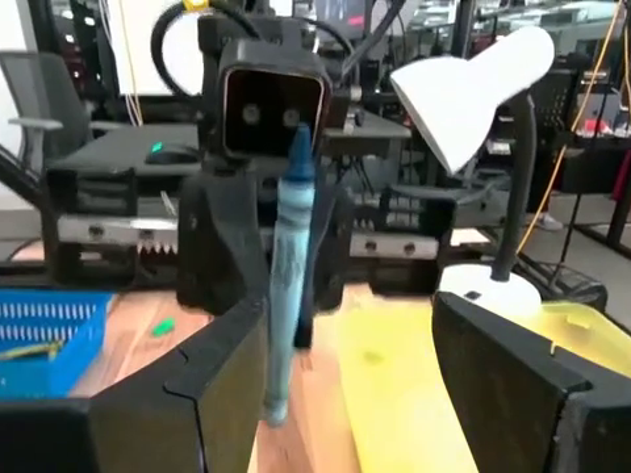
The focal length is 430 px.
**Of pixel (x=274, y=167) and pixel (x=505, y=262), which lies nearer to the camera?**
Closer: pixel (x=274, y=167)

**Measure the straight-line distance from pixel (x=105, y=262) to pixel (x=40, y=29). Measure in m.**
Straight line: 3.547m.

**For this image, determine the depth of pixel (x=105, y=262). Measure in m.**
The camera is 0.196m from pixel (x=105, y=262).

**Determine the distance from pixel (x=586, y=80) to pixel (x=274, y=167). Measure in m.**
About 2.462m apart.

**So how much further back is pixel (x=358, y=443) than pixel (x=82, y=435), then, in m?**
Something like 0.305m.

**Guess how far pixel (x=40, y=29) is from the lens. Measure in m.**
2.901m from the camera.

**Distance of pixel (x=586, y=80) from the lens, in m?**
2.106m.

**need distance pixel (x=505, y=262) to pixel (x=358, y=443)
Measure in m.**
My estimate is 0.311m.

